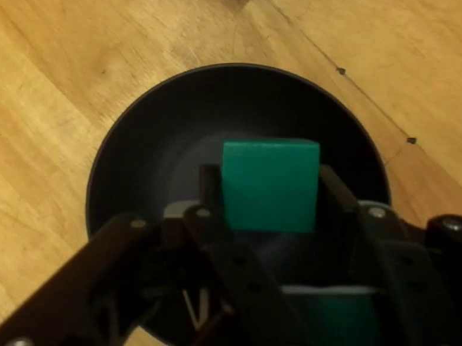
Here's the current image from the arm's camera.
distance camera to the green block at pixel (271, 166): 6 inches
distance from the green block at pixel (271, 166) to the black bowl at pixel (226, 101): 5 inches
